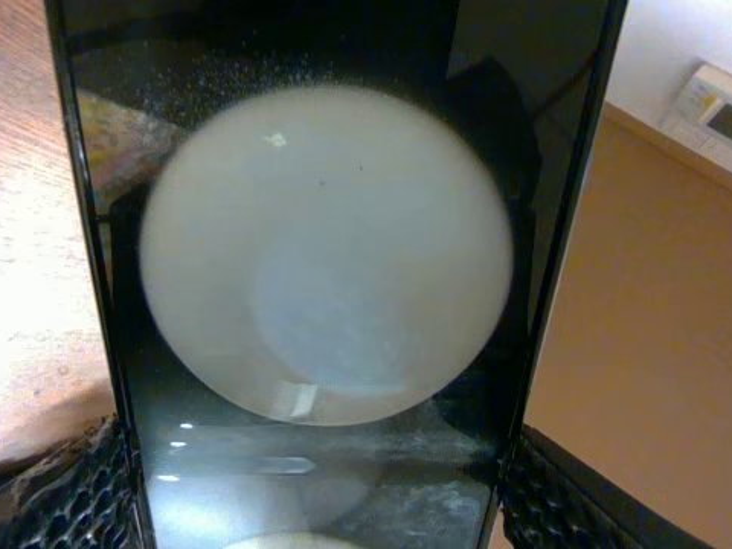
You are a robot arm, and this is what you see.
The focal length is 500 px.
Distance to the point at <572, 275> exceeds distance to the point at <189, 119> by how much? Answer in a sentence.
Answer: How much farther the point at <572, 275> is than the point at <189, 119> from the camera: 78.1 cm.
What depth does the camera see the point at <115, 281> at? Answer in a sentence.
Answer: From the viewpoint of this photo, the point at <115, 281> is 7.7 cm away.
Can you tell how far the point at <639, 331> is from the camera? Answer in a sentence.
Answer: Measured from the camera, the point at <639, 331> is 80.7 cm away.
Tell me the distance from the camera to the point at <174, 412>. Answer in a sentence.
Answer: The distance from the camera to the point at <174, 412> comes out to 8.7 cm.
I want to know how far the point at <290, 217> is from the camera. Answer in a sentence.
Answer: Looking through the camera, the point at <290, 217> is about 7.6 cm away.
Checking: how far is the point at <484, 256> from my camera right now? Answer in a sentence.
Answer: The picture puts the point at <484, 256> at a depth of 8.2 cm.
